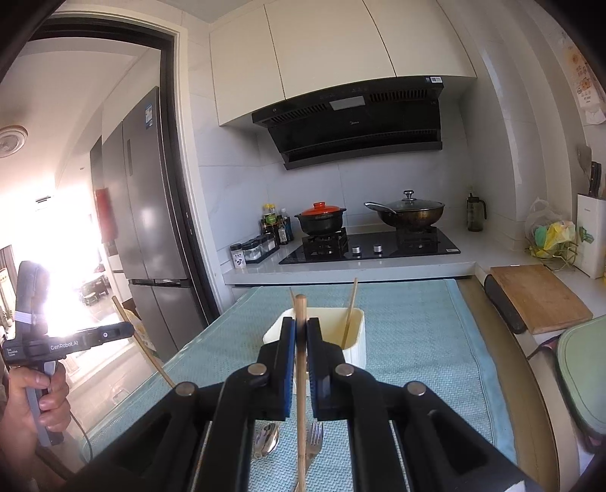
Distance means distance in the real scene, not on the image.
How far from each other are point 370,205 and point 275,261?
0.514 metres

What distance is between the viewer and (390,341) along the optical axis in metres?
0.481

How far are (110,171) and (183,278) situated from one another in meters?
0.999

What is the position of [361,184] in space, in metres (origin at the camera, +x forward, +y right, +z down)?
(1.225, 0.347, -0.431)

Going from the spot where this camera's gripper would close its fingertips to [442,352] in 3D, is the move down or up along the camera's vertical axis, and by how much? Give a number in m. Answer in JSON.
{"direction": "down", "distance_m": 0.154}

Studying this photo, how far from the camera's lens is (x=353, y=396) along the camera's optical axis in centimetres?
6.0

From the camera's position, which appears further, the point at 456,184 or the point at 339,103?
the point at 456,184

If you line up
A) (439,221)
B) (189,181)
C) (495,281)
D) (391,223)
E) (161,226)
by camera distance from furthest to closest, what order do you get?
(439,221)
(161,226)
(391,223)
(189,181)
(495,281)

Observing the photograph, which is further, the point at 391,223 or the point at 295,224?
the point at 295,224

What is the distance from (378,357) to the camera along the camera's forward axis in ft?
1.448

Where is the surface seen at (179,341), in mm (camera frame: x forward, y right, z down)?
(1300, -778, 516)

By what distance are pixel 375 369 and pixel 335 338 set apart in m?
0.107

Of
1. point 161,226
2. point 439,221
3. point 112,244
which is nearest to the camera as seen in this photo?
point 161,226

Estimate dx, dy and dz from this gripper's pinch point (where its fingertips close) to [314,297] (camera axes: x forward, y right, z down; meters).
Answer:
(0.636, 0.047, 0.081)

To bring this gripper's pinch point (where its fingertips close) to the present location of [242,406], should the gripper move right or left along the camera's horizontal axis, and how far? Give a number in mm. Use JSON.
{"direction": "left", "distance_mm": 17}

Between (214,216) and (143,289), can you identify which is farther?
(143,289)

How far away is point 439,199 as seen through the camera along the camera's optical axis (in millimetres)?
1079

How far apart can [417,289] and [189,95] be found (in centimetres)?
122.3

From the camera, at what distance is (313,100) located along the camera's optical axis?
0.826m

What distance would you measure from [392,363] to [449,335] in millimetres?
159

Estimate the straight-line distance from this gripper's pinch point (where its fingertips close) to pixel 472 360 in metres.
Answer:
0.433

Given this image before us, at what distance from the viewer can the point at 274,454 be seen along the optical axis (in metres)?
0.264

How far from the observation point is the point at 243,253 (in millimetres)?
1064

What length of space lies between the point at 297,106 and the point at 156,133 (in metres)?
0.682

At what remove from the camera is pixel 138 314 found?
1502 millimetres

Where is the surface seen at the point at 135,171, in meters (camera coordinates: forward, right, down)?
(0.980, -0.905, -0.499)

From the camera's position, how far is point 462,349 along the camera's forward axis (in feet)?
1.246
